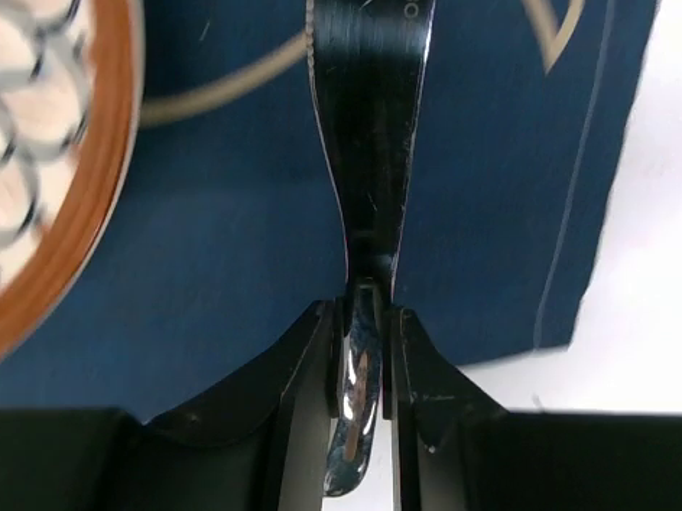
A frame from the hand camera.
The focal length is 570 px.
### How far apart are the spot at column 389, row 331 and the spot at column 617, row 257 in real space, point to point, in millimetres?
155 millimetres

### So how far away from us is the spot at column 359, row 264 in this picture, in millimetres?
137 millimetres

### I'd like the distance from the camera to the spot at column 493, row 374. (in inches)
9.9 inches

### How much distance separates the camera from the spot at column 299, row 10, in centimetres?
15.5 centimetres

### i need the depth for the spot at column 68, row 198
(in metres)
0.135 metres

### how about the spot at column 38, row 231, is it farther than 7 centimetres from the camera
Yes

